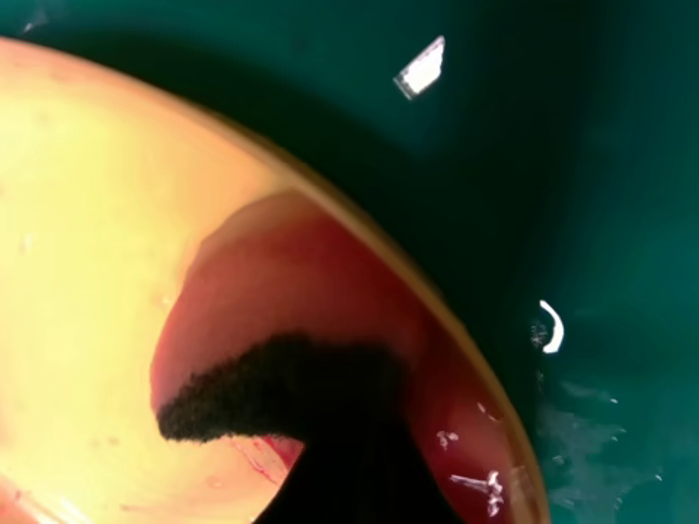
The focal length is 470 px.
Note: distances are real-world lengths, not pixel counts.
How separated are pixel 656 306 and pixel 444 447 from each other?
47mm

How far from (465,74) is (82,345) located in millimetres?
108

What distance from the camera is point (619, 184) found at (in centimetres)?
7.2

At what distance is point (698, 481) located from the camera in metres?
0.093

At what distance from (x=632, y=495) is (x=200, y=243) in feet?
0.346

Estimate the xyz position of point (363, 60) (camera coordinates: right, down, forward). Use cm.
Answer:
(0.2, -3.2, 7.4)

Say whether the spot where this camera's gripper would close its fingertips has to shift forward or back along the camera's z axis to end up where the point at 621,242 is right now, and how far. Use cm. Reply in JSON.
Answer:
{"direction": "back", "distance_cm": 1.9}

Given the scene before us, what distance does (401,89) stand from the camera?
0.245 ft

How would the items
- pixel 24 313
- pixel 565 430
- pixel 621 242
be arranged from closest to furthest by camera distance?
1. pixel 621 242
2. pixel 565 430
3. pixel 24 313

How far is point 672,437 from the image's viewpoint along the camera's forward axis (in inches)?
3.56

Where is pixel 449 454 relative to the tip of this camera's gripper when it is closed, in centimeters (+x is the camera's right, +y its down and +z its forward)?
(1.8, 0.5, 0.0)

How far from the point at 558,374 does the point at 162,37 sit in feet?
0.311

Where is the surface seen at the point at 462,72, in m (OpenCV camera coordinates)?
(0.017, -0.029, 0.071)

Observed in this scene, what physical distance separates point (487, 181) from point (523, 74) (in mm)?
17

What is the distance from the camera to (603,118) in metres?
0.068

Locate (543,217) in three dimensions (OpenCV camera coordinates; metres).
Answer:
(0.032, -0.007, 0.078)

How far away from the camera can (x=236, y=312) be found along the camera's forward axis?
91mm

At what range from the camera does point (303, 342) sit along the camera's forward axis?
8.8 cm

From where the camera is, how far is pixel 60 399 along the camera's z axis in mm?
129

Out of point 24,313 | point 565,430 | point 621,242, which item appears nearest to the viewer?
point 621,242

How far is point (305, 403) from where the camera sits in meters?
0.090

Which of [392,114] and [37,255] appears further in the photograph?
[37,255]

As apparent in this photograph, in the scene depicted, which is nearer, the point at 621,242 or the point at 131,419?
the point at 621,242

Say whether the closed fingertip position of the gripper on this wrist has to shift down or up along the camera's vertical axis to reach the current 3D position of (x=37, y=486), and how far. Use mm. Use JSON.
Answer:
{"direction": "down", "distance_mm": 36}

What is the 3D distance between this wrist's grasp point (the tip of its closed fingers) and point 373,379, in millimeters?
14

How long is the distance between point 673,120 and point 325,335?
65 millimetres

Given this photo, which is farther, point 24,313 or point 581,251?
point 24,313
